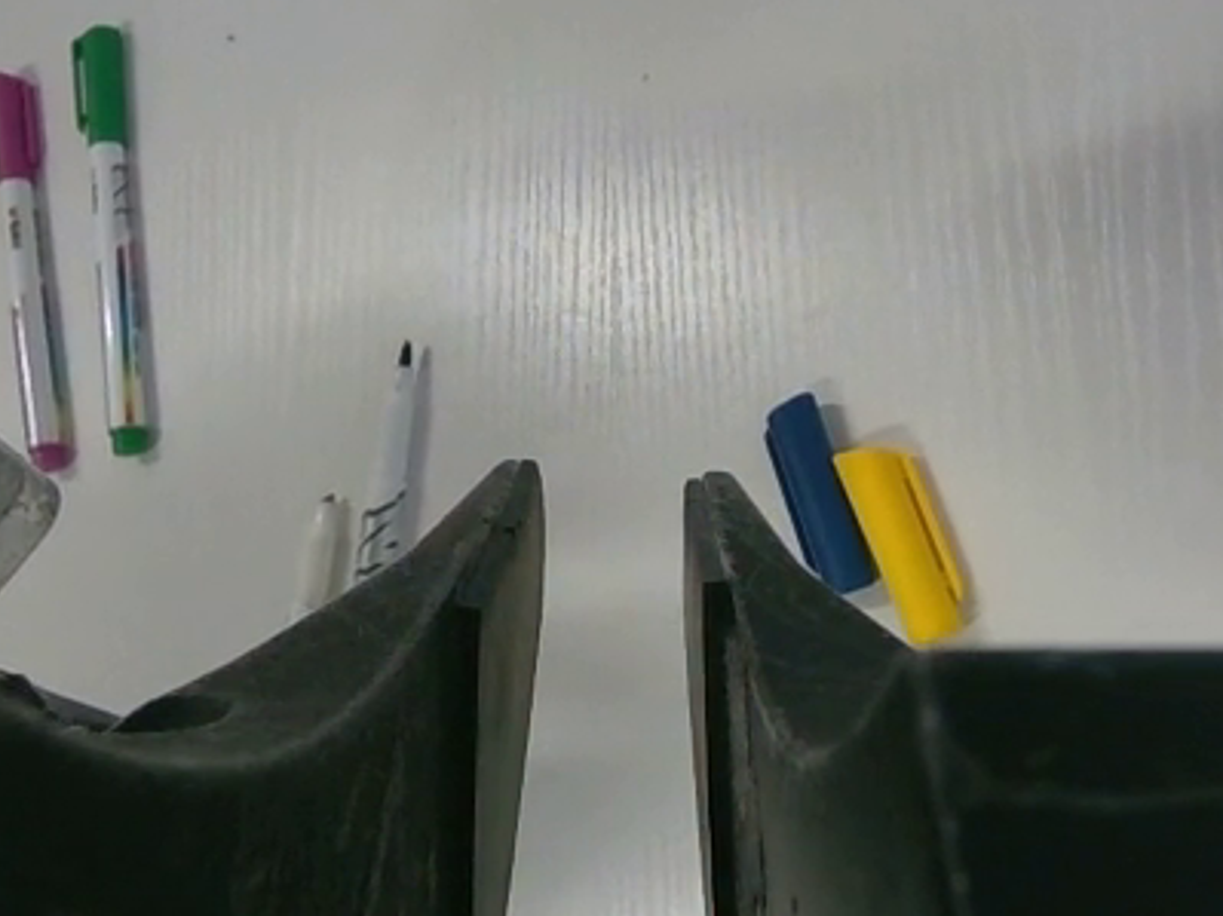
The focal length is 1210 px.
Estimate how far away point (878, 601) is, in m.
0.250
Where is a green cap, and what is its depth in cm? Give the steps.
Location: (96, 50)
Opposite edges: (97, 25), (102, 142)
Span in pixels = √((102 − 97)² + (142 − 25)²) = 117 px
Real span ≈ 3.9 cm
Depth = focal length × real span ÷ span in pixels = 1210 × 3.9 ÷ 117 = 40.3 cm
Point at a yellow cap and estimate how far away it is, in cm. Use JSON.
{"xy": [893, 507], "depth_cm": 24.4}
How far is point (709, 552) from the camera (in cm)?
11.7
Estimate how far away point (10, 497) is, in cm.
19.2
